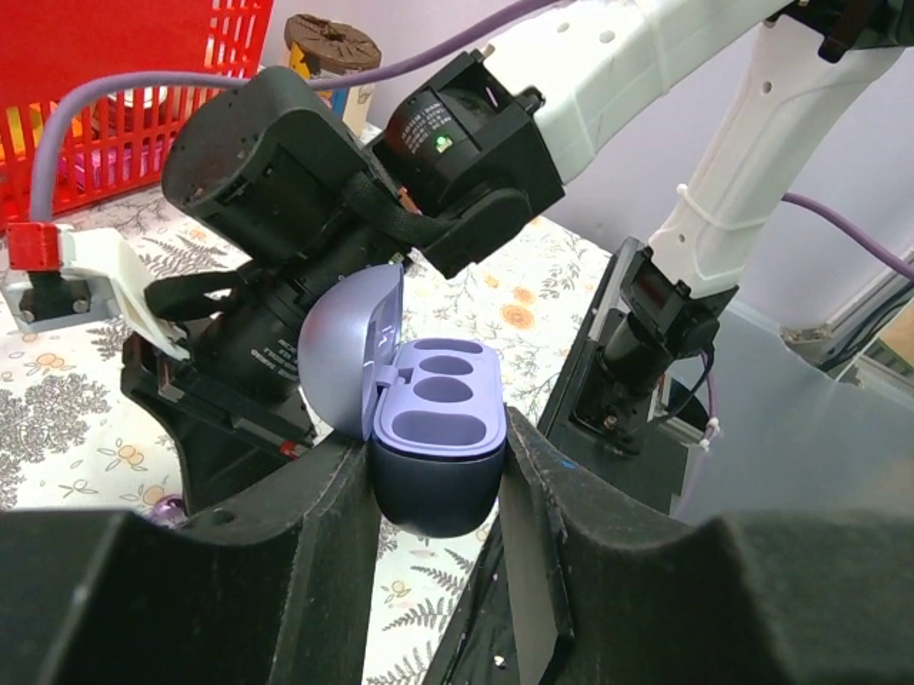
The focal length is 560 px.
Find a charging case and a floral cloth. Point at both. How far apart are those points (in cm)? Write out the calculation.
Charging case: at (423, 400), depth ≈ 11.7 cm
Floral cloth: at (80, 445), depth ≈ 34.9 cm
Difference across the image ≈ 23.1 cm
Depth difference = 34.9 − 11.7 = 23.2 cm
Distance = √(difference across the image² + depth difference²) = √(23.1² + 23.2²) = 32.7 cm
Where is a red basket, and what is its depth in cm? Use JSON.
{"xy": [62, 43], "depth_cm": 37.9}
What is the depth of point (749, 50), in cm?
61.7
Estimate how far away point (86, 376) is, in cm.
38.4
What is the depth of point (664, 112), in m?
0.683
